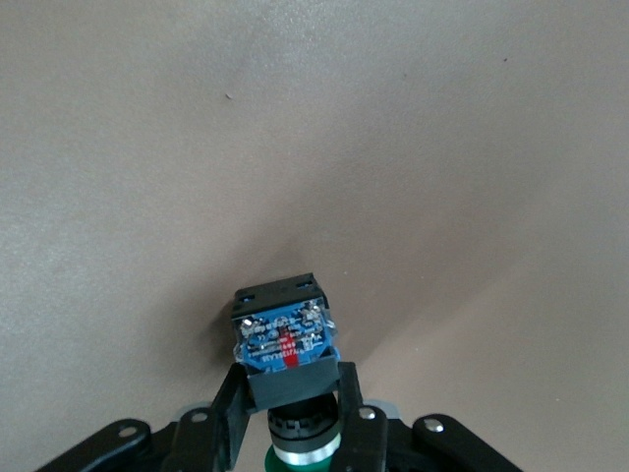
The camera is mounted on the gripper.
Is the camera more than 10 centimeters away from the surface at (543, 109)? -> yes
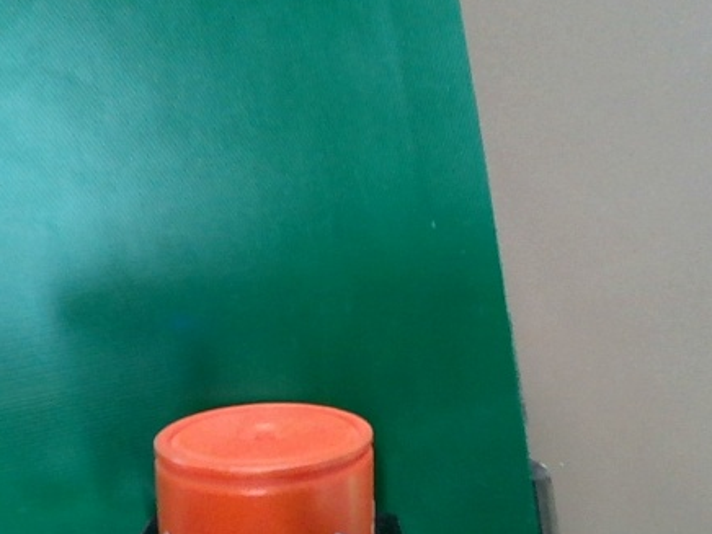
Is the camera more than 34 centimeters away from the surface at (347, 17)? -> no
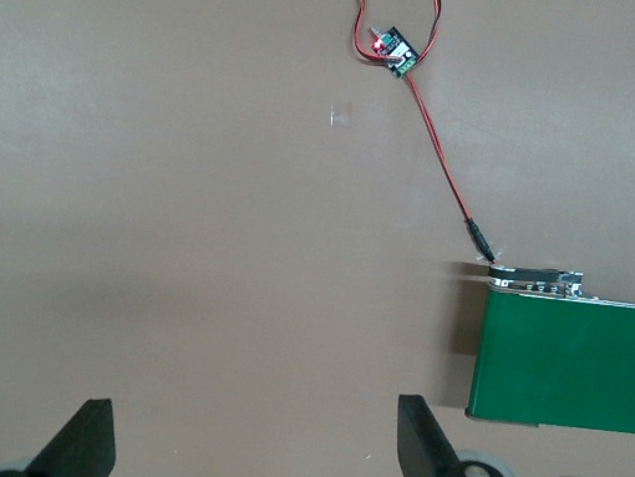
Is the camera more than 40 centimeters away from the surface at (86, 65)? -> yes
